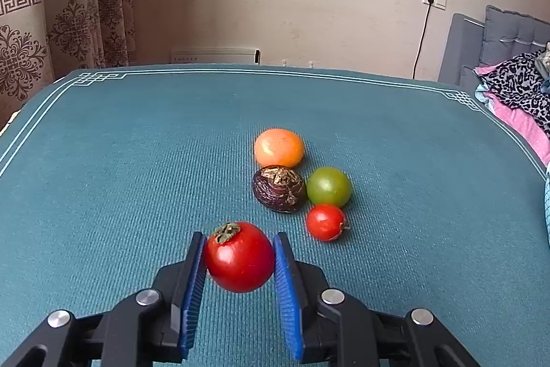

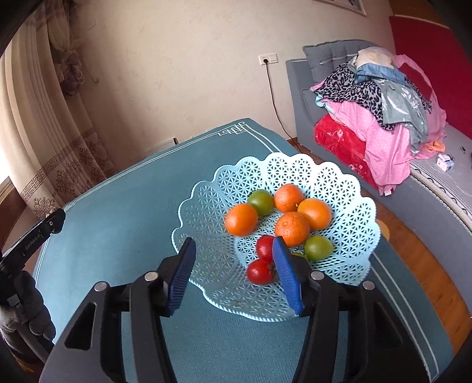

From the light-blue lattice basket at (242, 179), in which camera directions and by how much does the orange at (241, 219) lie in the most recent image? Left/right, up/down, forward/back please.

Left 0.3cm / down 5.0cm / back 5.3cm.

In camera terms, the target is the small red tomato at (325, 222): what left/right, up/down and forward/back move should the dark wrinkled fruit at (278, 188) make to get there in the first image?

Right 3.0cm / down 2.2cm / back 2.2cm.

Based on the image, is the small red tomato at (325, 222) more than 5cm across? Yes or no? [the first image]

No.

